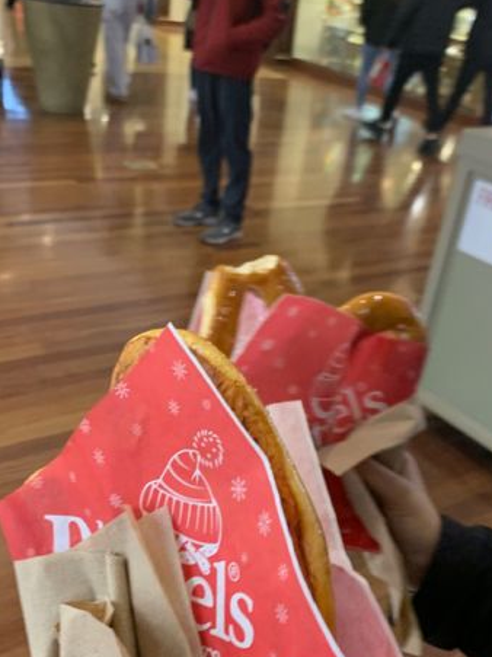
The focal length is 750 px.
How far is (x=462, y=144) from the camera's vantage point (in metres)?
2.06

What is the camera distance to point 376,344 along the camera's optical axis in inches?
26.1

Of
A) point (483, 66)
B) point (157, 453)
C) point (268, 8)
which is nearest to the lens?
point (157, 453)

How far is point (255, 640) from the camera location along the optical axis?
0.47 m

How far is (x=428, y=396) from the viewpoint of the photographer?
2259mm

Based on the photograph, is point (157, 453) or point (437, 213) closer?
point (157, 453)

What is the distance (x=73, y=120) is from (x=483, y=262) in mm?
3844

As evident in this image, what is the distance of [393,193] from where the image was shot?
15.5 feet

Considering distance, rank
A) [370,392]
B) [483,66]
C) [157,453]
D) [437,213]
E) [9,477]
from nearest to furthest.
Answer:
[157,453], [370,392], [9,477], [437,213], [483,66]

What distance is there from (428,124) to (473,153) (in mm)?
4043

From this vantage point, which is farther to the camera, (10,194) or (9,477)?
(10,194)

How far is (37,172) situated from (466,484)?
9.77 feet

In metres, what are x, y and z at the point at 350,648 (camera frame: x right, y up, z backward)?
(0.07, -0.21, -0.48)

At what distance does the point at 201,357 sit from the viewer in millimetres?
516

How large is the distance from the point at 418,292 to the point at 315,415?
9.15 feet

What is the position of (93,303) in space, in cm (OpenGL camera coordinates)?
(-57, 9, -284)

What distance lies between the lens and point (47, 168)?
4218mm

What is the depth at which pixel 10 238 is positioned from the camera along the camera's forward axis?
329cm

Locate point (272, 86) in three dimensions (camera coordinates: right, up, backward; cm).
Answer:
(27, 241, -757)

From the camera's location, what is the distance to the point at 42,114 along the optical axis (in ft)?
17.1

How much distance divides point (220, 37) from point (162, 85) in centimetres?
385

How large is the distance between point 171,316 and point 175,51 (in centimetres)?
650

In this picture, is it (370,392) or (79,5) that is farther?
(79,5)
